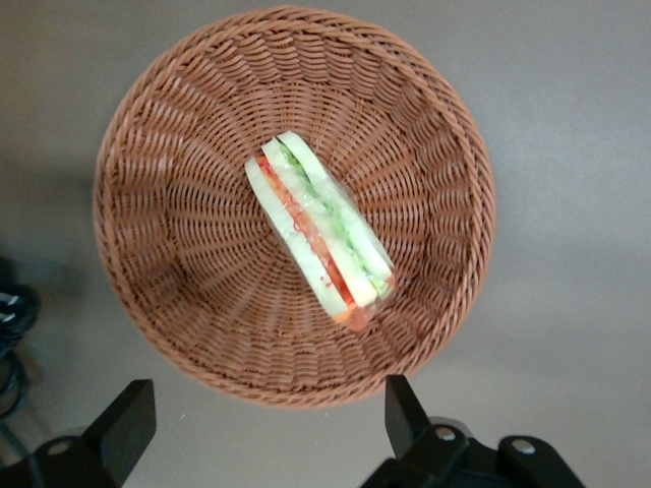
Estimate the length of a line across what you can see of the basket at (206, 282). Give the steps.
Real size ≈ 28.9 cm
Opposite edges: (128, 313), (460, 101)
Apparent size = √((460 − 128)² + (313 − 101)²) = 394 px
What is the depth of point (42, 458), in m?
0.096
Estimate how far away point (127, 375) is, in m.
0.378
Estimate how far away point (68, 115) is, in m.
0.328
